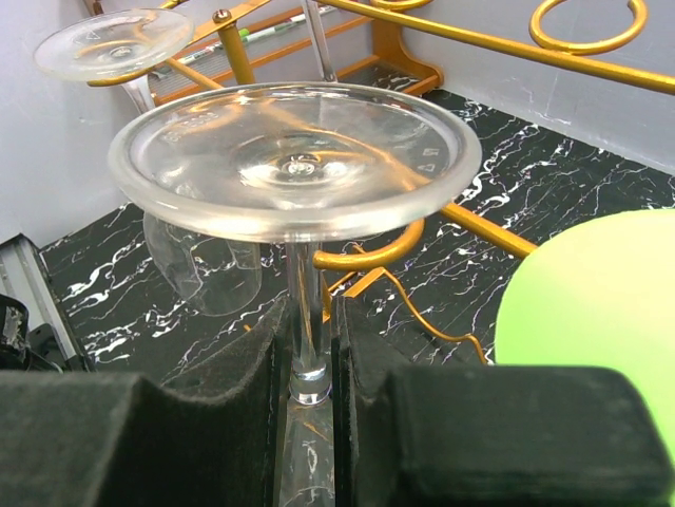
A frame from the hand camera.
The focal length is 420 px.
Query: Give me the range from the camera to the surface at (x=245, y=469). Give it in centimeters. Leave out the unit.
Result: 5.9
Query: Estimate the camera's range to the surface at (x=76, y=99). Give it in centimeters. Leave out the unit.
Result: 59.3
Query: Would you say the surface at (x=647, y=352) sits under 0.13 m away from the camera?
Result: Yes.
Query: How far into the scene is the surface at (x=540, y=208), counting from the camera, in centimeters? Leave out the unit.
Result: 53.6
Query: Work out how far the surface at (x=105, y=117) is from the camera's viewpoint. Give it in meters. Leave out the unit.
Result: 0.628
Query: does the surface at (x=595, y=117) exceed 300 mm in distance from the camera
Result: Yes.
